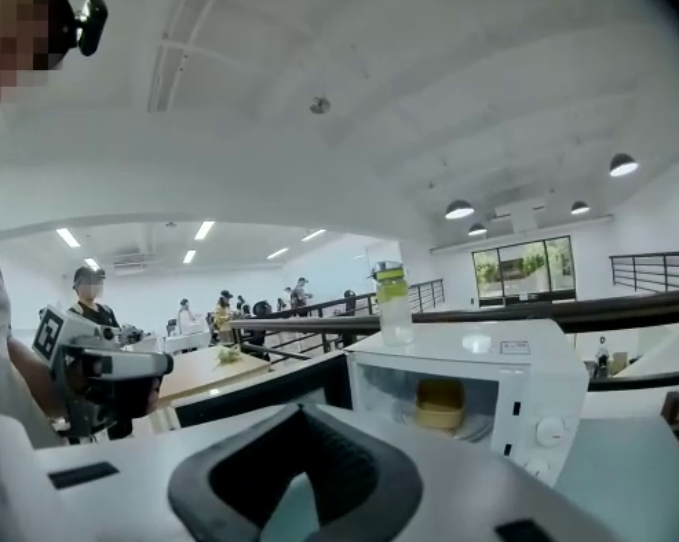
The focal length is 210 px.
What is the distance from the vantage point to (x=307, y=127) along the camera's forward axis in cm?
273.3

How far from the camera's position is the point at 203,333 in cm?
336.2

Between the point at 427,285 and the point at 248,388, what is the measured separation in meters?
6.295

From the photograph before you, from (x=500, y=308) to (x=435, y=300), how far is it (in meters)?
6.222

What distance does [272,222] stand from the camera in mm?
2472

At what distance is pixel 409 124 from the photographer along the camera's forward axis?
2.912m

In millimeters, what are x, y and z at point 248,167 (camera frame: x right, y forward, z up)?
(-1046, 2265, 1284)

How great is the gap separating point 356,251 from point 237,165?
12.570ft

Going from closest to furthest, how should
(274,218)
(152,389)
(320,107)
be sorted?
(152,389) < (320,107) < (274,218)

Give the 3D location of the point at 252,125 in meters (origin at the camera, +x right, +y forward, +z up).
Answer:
(-1.043, 2.323, 1.925)

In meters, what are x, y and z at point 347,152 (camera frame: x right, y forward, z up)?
(0.179, 3.356, 2.001)

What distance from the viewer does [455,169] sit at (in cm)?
387.0

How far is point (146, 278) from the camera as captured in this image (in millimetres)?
4135

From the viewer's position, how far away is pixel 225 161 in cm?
205.4

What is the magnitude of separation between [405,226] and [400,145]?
1.991 meters

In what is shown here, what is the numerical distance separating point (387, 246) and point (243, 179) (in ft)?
12.922

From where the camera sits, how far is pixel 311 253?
607.1 cm

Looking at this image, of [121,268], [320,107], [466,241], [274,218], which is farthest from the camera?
[466,241]

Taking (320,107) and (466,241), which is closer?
(320,107)

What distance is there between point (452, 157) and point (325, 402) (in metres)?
4.502

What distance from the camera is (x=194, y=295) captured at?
4.931 metres

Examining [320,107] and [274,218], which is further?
[274,218]

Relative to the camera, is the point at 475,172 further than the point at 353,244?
No
